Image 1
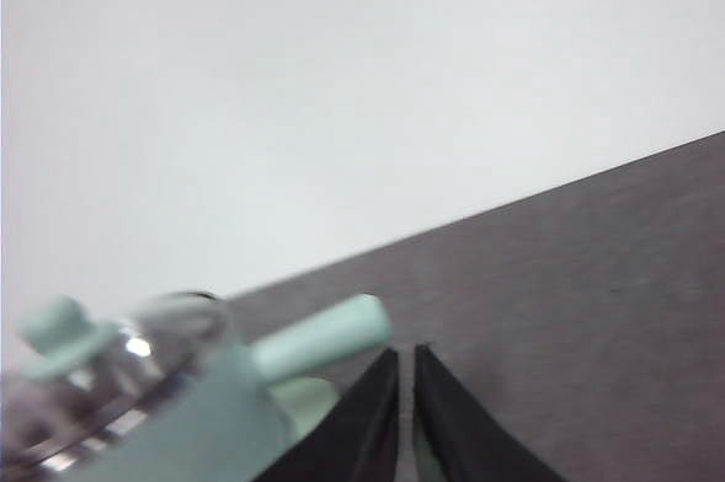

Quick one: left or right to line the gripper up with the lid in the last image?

left

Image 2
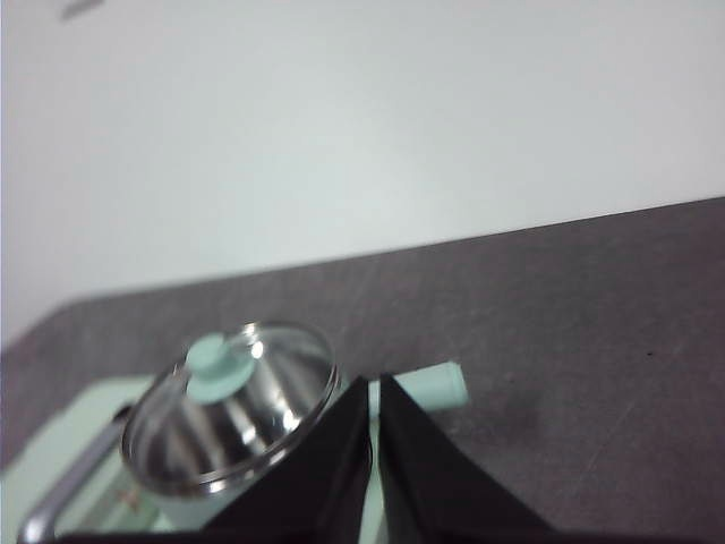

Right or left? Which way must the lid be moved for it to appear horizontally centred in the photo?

right

